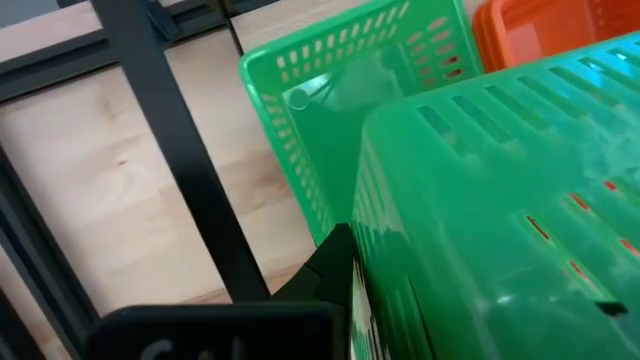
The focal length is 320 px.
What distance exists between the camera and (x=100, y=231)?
25.8 cm

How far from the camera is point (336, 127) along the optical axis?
220mm

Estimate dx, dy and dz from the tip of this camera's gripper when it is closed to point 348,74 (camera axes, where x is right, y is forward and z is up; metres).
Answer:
(0.007, 0.105, 0.092)

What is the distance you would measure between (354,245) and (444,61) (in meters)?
0.15

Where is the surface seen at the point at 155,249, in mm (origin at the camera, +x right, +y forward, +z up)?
(-138, 265, -54)

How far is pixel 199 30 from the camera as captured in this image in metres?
0.23

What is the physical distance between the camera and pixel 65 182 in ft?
0.81

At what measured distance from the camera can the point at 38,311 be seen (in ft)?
0.86

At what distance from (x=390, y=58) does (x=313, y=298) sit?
192 millimetres

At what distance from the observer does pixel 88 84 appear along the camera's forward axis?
0.24 meters

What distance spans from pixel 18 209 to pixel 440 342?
0.30 meters

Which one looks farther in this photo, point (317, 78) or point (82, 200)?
point (82, 200)

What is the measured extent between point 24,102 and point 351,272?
288mm

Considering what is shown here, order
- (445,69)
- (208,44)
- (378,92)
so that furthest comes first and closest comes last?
(208,44) > (378,92) > (445,69)

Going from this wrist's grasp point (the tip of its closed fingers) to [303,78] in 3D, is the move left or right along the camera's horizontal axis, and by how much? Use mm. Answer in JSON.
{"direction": "left", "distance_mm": 23}

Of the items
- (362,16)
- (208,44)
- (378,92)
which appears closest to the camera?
(362,16)

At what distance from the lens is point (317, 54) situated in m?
0.19

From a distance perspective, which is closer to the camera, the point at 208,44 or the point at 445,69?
the point at 445,69

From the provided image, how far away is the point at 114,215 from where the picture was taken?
0.26m

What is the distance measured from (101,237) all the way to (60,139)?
0.266 ft

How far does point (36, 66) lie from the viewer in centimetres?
21.8

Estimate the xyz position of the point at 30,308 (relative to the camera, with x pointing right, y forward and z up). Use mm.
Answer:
(-239, 262, -102)

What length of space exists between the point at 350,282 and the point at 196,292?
0.25m

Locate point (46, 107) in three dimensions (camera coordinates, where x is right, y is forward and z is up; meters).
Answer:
(-0.205, 0.236, 0.056)

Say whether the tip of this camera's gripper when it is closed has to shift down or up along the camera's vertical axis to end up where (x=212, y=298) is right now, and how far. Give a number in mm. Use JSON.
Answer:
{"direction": "down", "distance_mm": 80}

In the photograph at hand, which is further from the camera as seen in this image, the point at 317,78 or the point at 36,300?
the point at 36,300

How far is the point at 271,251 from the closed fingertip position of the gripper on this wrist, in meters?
0.18
